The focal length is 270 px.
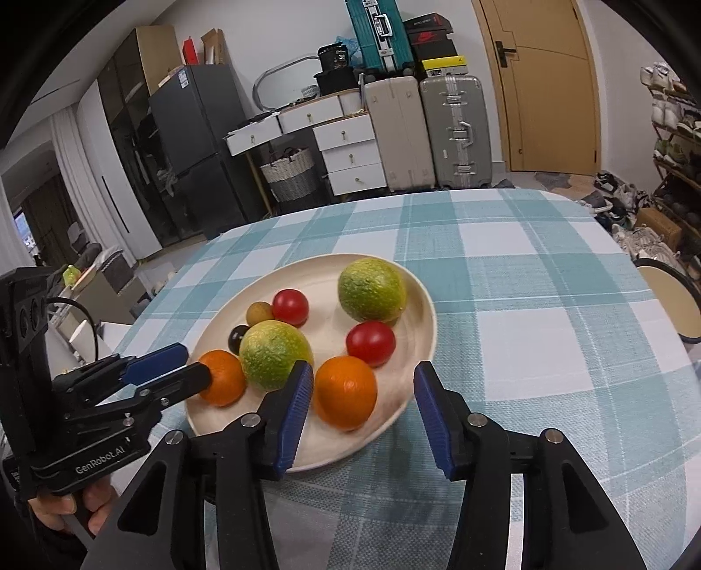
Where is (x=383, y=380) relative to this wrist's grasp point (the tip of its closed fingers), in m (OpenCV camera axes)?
(0.012, 0.014, 0.039)

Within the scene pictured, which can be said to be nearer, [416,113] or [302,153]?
[416,113]

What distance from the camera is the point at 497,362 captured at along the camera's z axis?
0.524 ft

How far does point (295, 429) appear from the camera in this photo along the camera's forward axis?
0.085 meters

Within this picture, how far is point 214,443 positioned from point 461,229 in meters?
0.307

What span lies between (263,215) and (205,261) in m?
1.701

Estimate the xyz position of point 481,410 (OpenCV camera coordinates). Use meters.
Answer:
(0.070, 0.064, 0.139)

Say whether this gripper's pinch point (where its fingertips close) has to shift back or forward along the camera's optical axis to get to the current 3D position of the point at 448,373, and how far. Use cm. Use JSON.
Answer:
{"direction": "forward", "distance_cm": 3.5}

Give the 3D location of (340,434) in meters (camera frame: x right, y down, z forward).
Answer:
(-0.013, 0.078, 0.146)

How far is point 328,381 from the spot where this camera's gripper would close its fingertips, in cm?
2.0

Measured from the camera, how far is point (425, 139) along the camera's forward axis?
4.283 ft

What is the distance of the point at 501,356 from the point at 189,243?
2776 mm

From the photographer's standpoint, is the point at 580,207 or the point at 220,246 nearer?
the point at 580,207

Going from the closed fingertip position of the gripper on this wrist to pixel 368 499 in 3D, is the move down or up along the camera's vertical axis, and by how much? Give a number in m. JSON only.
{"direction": "down", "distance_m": 0.068}

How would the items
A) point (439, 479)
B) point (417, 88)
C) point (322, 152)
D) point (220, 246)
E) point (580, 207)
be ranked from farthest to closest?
point (322, 152)
point (417, 88)
point (220, 246)
point (580, 207)
point (439, 479)

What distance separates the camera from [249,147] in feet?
4.820

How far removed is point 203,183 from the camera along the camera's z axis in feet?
5.388

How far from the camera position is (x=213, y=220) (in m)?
1.863

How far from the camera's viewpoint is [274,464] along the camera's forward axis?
0.207ft

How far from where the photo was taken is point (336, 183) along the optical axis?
1.602 m

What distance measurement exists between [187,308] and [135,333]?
5.11 inches

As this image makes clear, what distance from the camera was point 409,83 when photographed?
3.543 feet

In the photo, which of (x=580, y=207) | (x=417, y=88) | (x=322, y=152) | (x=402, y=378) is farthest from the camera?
(x=322, y=152)

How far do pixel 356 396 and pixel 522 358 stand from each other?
4.48 inches

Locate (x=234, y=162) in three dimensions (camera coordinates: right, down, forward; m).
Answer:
(-0.931, -1.017, 1.597)

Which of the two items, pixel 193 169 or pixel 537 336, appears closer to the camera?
pixel 537 336

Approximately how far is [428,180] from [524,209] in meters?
1.341
